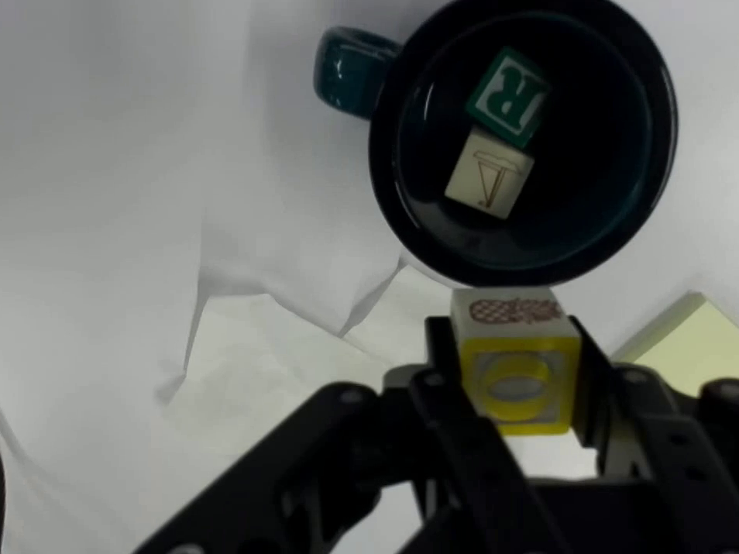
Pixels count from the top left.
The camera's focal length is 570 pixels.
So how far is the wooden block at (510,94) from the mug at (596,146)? 4.2 centimetres
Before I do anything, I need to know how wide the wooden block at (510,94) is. 2.8 centimetres
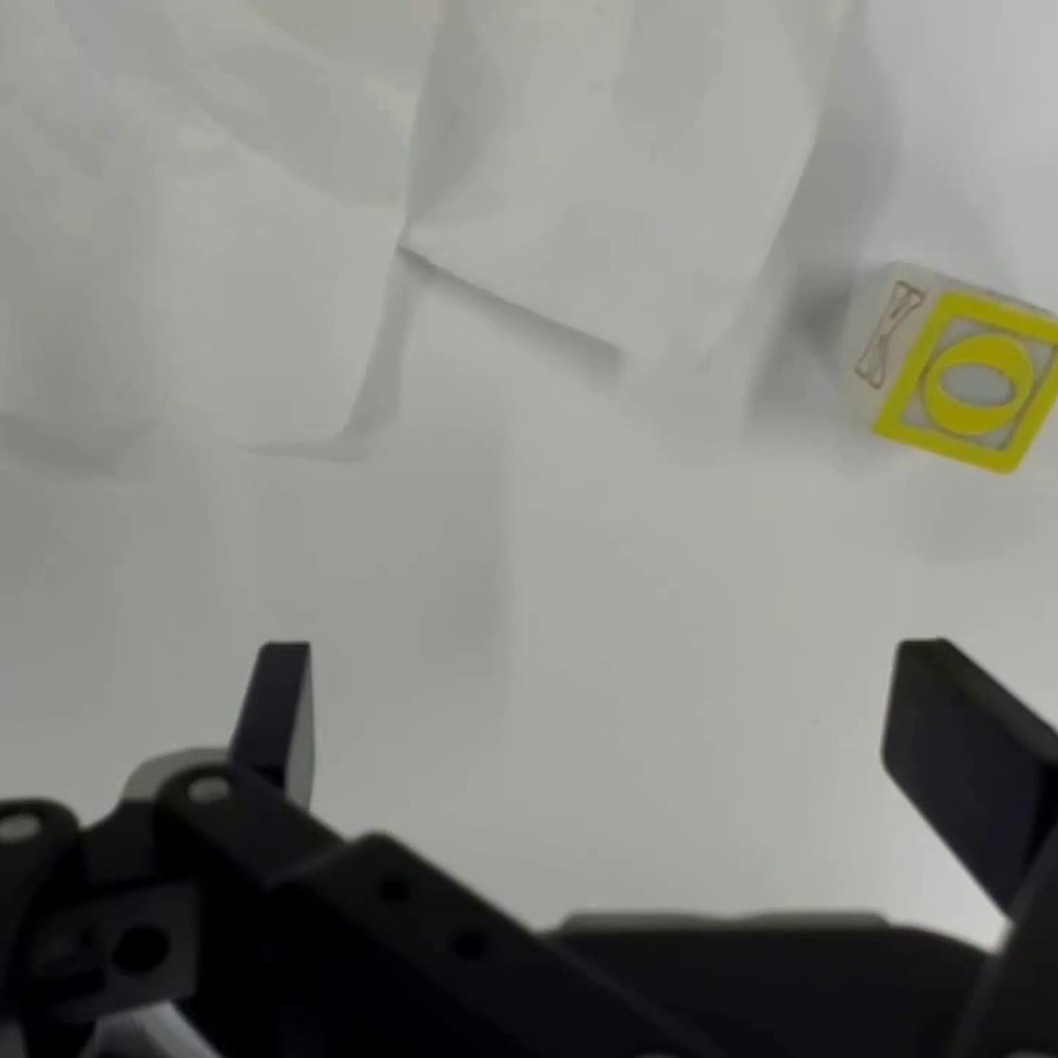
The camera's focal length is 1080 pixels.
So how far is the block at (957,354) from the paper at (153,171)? 16.6 centimetres
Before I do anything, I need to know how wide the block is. 4.4 centimetres
